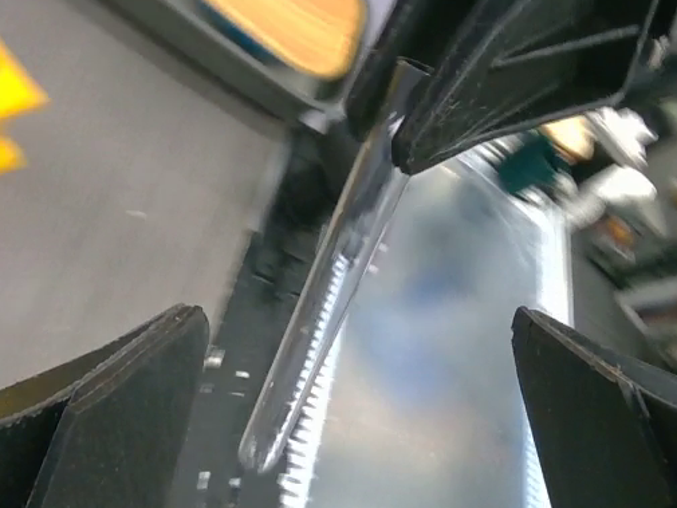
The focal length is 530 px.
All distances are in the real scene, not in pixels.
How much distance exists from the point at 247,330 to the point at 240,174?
15.5cm

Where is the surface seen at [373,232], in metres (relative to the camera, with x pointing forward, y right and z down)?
(0.171, 0.011, -0.007)

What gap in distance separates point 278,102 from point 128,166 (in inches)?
6.89

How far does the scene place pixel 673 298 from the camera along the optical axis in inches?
124.11

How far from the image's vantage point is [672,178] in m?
2.554

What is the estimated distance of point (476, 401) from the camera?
65.4 cm

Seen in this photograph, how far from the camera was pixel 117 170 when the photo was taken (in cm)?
44.6

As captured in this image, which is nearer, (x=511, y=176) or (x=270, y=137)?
(x=270, y=137)

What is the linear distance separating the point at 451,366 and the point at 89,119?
18.51 inches

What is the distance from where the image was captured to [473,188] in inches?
31.92

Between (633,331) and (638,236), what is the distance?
2.078 ft

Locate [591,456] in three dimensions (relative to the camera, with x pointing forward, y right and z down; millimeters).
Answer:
(95, 47, 38)

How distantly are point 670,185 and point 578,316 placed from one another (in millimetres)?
825

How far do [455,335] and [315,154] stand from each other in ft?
0.952

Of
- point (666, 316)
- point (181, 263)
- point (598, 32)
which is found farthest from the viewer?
point (666, 316)

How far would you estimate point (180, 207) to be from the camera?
47.4cm

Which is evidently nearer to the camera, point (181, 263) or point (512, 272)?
point (181, 263)

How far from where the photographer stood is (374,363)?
0.564 m

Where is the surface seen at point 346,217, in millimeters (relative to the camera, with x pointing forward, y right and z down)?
(169, 3, -12)

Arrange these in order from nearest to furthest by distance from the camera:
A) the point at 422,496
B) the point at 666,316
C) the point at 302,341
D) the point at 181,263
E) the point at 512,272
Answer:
the point at 302,341 → the point at 181,263 → the point at 422,496 → the point at 512,272 → the point at 666,316

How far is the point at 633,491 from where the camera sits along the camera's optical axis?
81mm

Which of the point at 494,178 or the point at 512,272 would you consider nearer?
the point at 512,272

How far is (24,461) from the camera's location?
72mm
